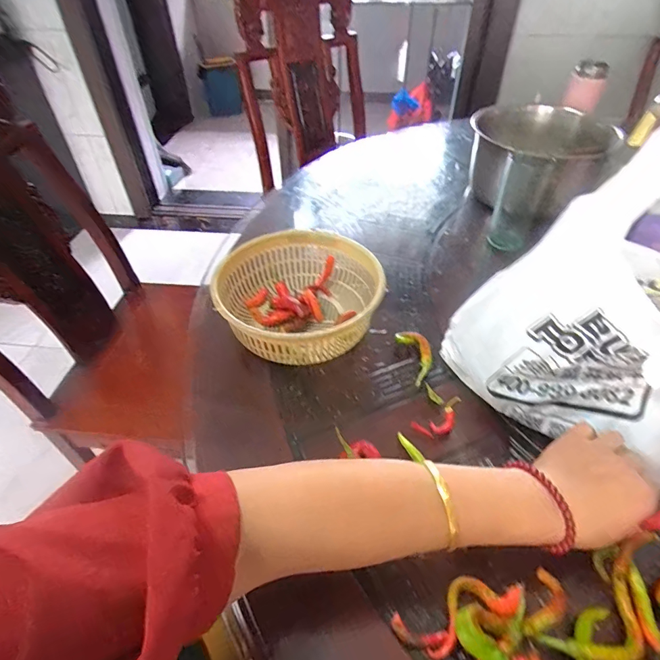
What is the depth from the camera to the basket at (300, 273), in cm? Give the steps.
Edge pixels: (209, 290), (386, 290)
Real size across the view ~ 21.5 cm
Size in the image = 386 - 209 = 177 px
Focal length ~ 430 px
Depth = focal length * real size / size in the image = 430 * 21.5 / 177 = 52.2 cm
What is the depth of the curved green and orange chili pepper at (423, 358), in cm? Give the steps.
Edge pixels: (396, 332), (420, 385)
Real size across the view ~ 6.7 cm
Size in the image = sqrt((420 - 396)**2 + (385 - 332)**2) = 58 px
Depth = focal length * real size / size in the image = 430 * 6.7 / 58 = 49.7 cm
